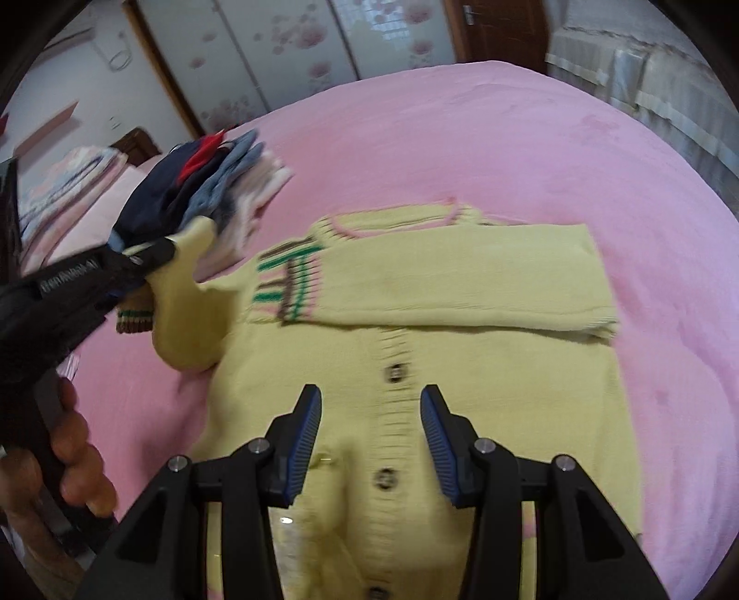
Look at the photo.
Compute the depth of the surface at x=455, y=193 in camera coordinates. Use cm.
about 27.5 cm
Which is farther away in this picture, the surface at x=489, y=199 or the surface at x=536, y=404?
the surface at x=489, y=199
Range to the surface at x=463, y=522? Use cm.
about 11.5 cm
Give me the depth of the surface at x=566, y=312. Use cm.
about 16.2 cm
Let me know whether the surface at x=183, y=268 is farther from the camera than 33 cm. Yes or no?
no
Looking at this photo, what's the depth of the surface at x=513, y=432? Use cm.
about 13.7 cm
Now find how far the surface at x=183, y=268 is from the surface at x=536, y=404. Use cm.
about 24.5 cm
